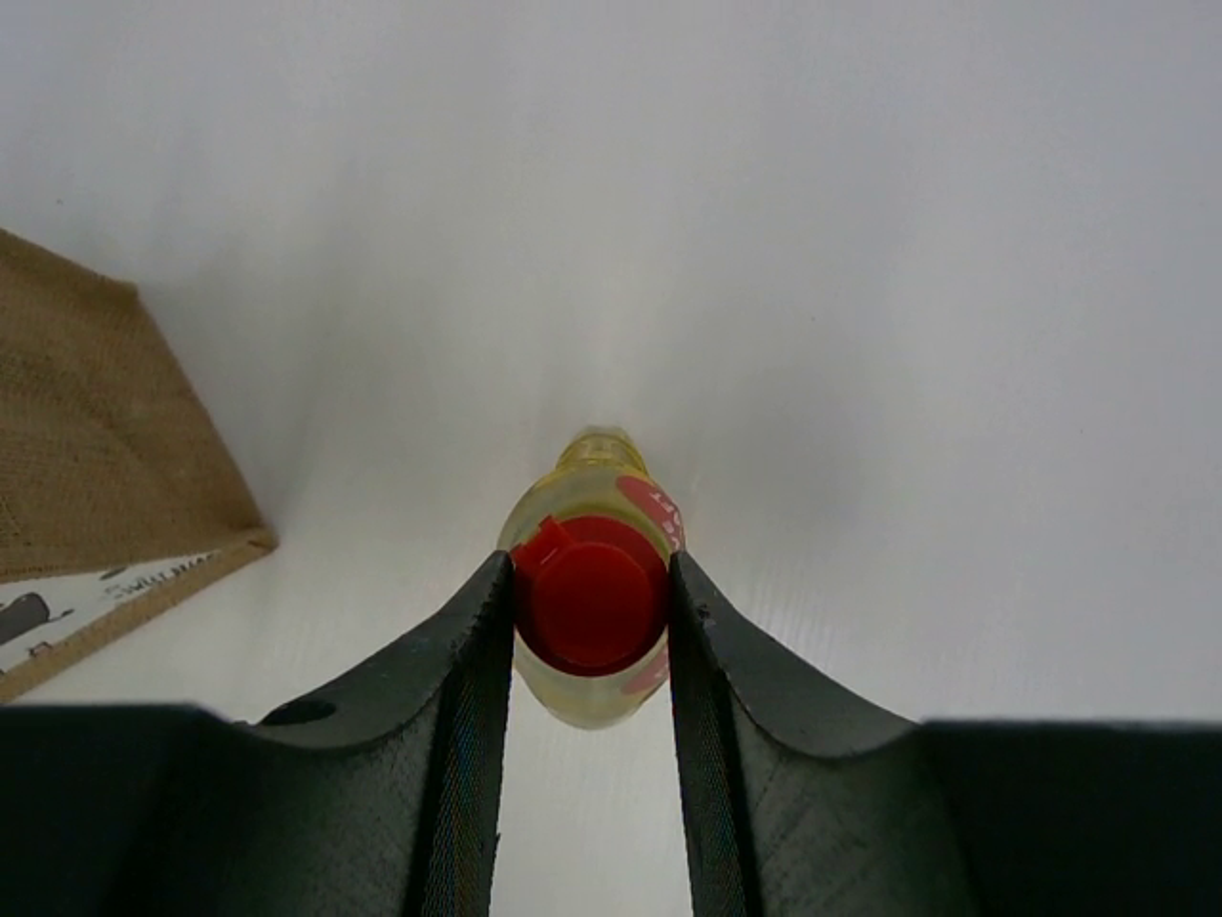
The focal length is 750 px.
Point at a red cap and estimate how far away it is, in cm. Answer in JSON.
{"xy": [592, 574], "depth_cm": 13.3}
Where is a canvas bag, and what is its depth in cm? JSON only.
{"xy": [128, 511], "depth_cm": 25.7}
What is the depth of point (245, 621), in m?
0.333
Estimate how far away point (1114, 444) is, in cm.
34.8
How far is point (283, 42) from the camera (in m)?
0.357
